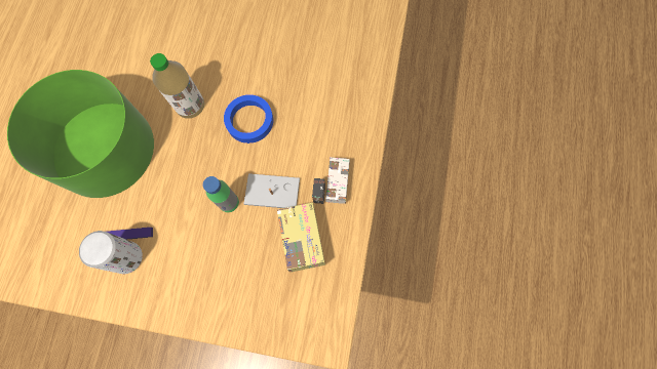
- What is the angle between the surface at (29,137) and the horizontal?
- about 89°
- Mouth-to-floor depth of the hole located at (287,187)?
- about 0.5 centimeters
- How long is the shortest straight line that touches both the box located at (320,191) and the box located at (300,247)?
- about 1.1 centimeters
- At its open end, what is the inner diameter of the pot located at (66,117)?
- about 22.0 centimeters
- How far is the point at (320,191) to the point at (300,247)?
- about 11.7 centimeters
